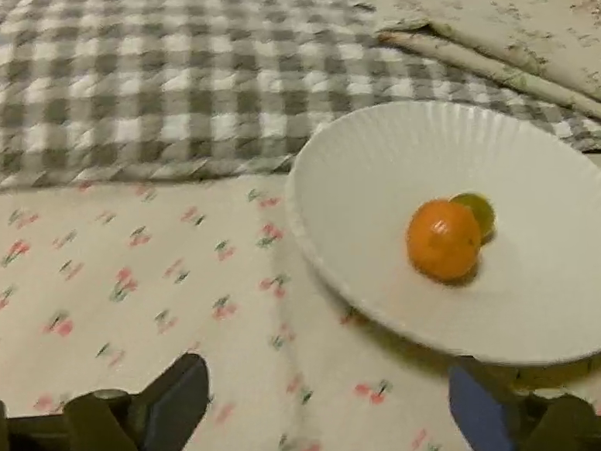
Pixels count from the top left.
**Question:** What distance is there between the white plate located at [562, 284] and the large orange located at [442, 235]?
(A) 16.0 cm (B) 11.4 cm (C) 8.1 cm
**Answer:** C

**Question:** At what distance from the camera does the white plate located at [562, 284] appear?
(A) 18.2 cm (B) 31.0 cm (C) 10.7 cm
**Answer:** B

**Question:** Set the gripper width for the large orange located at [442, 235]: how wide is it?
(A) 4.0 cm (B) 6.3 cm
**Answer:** A

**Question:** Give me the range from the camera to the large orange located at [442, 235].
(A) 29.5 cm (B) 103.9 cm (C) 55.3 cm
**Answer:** A

